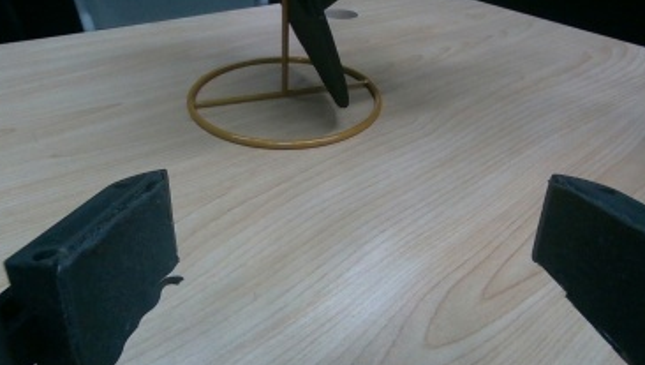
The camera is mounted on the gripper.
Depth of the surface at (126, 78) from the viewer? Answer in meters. 0.341 m.
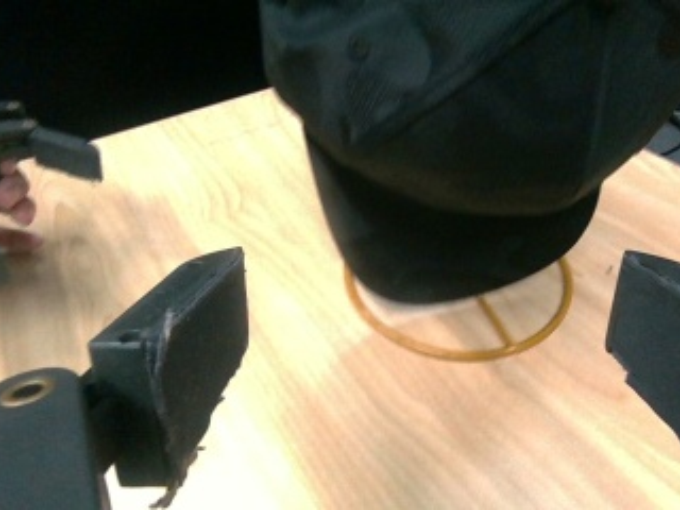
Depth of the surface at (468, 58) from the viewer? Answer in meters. 0.145 m.
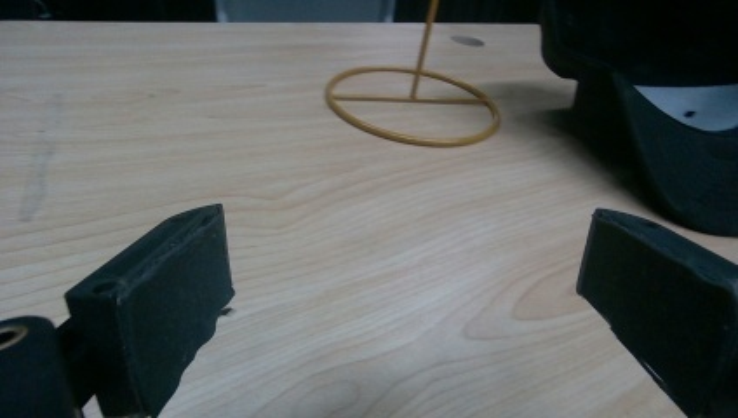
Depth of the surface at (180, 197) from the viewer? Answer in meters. 0.214 m.
